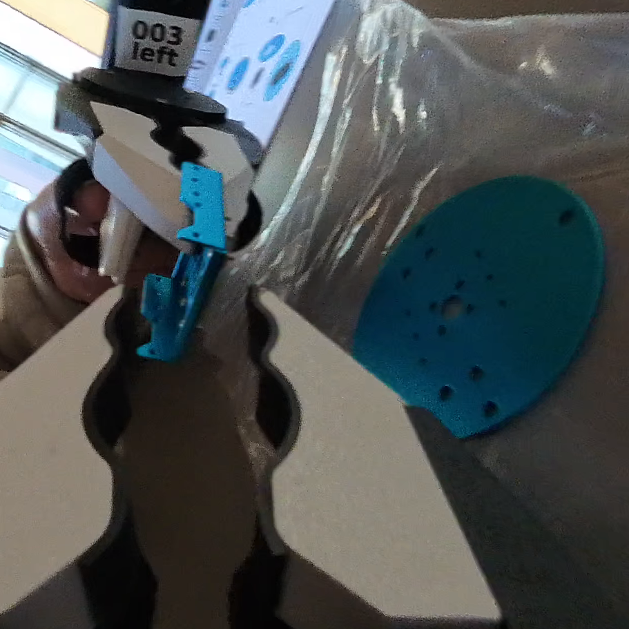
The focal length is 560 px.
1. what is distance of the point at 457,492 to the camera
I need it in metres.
approx. 0.083 metres
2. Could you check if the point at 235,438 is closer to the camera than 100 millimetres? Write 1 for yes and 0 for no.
0
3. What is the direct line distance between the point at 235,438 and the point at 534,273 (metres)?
approx. 0.141 metres
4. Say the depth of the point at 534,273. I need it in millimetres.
approx. 155 millimetres
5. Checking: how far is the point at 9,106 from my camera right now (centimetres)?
approx. 374.4 centimetres
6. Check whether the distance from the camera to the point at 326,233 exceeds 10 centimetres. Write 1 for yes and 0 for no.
1
